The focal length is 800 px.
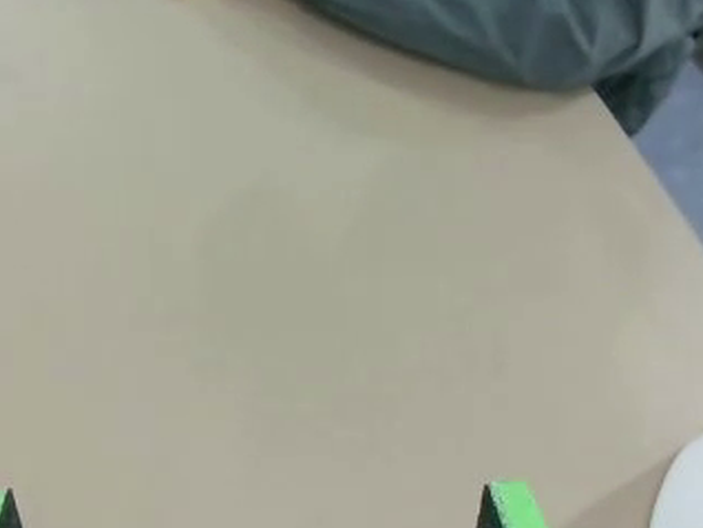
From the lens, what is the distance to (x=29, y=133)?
53.1 centimetres

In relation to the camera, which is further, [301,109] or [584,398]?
[301,109]

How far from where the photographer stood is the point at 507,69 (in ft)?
1.92

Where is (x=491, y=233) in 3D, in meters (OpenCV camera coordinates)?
(0.099, -0.022, 0.557)

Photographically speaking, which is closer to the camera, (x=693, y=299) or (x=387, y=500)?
(x=387, y=500)

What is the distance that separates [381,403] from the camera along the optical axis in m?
0.49

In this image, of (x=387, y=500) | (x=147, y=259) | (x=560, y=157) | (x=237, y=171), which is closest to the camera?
(x=387, y=500)

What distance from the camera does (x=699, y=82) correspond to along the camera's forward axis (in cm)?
189.8

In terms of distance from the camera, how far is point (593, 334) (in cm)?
53.7

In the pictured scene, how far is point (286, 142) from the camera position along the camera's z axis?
560mm

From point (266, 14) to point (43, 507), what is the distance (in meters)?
0.40

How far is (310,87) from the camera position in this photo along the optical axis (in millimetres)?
584

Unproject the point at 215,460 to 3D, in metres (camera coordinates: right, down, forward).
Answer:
(-0.079, 0.117, 0.460)

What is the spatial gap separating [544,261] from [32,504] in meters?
0.37

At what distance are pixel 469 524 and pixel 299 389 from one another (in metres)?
0.13

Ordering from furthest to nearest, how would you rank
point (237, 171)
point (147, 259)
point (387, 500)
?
point (237, 171) → point (147, 259) → point (387, 500)

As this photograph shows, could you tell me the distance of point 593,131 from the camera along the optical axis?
61.2 cm

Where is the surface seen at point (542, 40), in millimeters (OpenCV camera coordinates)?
(141, -161, 559)

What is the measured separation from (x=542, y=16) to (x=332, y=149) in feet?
0.59

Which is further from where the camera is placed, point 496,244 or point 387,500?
point 496,244

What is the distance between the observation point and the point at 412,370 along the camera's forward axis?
1.657ft

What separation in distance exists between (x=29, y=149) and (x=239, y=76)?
163 mm

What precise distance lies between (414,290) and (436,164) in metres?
0.10
